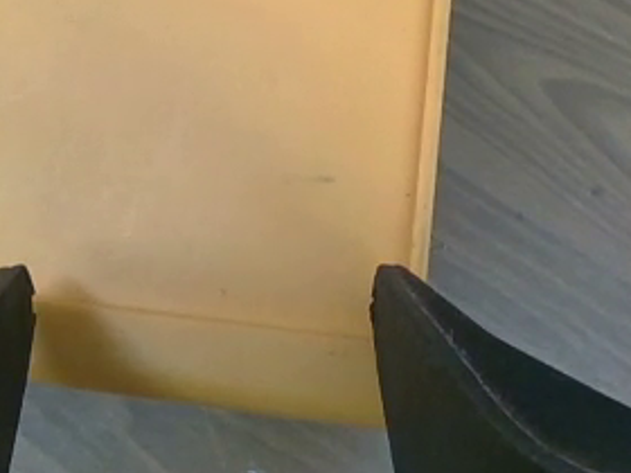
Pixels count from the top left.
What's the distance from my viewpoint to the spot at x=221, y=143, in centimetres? approx. 16.2 cm
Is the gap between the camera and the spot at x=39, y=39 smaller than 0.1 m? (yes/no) no
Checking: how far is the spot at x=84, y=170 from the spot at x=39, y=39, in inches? approx. 1.1 in
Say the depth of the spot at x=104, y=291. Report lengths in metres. approx. 0.159 m
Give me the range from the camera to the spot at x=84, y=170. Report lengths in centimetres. approx. 16.2 cm
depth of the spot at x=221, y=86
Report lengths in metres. approx. 0.163 m
